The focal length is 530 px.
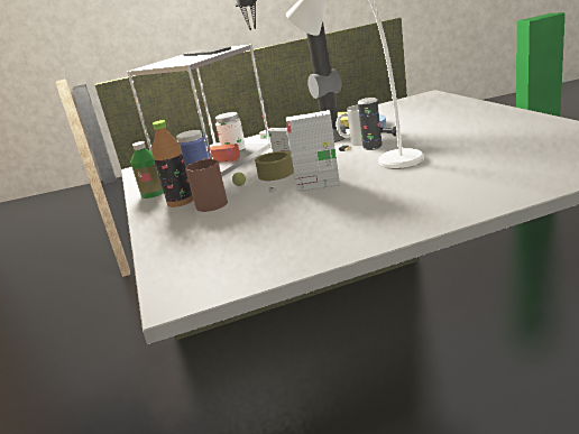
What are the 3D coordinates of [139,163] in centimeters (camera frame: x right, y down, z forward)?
(-39.0, -14.0, 137.2)

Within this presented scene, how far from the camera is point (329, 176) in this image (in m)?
1.254

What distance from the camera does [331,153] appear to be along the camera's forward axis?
48.43 inches

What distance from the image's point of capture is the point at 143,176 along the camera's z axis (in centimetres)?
138.7

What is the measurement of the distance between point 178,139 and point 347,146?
471 mm

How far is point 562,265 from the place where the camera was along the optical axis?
7.529 ft

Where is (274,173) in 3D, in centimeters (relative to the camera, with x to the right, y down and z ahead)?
(-4.0, -11.2, 136.4)

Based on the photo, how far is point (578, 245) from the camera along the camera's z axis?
7.943 feet

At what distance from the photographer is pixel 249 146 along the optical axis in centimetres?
166.2

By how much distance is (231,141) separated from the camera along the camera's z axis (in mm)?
1596

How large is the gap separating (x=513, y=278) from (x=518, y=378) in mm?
620

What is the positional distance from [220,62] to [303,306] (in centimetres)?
108.4

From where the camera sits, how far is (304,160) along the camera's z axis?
123.9 cm

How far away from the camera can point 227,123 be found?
1.576 m

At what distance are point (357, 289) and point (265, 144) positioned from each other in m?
0.991

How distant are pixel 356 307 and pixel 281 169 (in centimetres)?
107.1

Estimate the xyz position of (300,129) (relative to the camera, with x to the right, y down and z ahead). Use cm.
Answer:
(2.3, -19.9, 120.9)

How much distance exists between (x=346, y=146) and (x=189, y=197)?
473 millimetres
